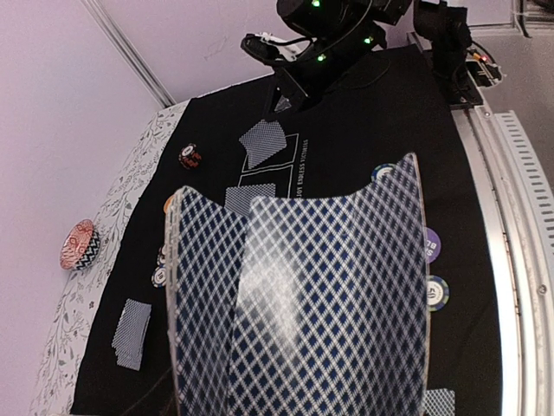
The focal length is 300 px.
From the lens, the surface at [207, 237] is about 8.1 cm away.
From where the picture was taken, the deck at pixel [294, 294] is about 8.3 cm away.
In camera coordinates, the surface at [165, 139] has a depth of 69.7 cm.
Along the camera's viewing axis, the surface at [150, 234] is 50.1 cm out.
